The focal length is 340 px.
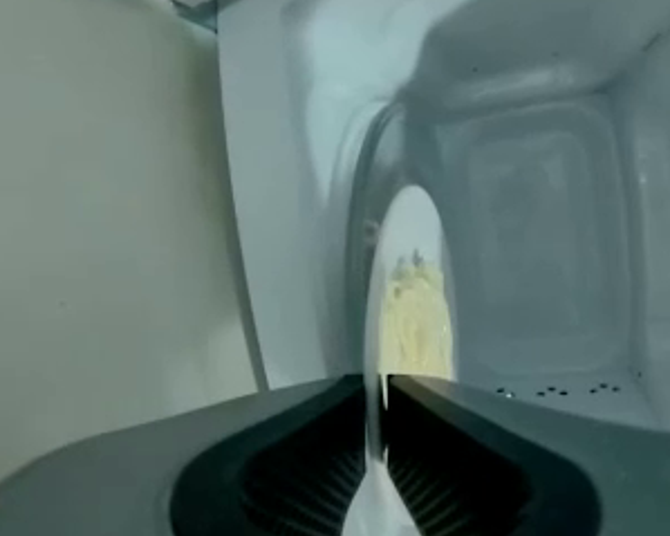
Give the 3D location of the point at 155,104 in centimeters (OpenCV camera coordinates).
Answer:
(-7.0, -5.9, 11.3)

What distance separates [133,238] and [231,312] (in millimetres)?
52

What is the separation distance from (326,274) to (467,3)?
0.150 metres

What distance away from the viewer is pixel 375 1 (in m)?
0.102

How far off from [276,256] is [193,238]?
0.039m

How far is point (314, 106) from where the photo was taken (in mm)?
115

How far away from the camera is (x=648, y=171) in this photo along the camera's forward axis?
193mm

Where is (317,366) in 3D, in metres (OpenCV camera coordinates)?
(-0.007, 0.035, 0.121)

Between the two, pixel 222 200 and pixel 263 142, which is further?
pixel 222 200

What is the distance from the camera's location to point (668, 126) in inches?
5.93

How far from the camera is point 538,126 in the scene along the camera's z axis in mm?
266

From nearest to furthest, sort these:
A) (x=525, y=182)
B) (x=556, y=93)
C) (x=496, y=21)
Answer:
1. (x=496, y=21)
2. (x=556, y=93)
3. (x=525, y=182)

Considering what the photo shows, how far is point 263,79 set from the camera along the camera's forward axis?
4.17 inches

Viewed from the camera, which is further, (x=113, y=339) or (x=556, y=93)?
(x=556, y=93)

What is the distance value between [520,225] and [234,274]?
0.894 feet

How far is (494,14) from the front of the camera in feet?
0.453

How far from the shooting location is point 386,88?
17.4cm
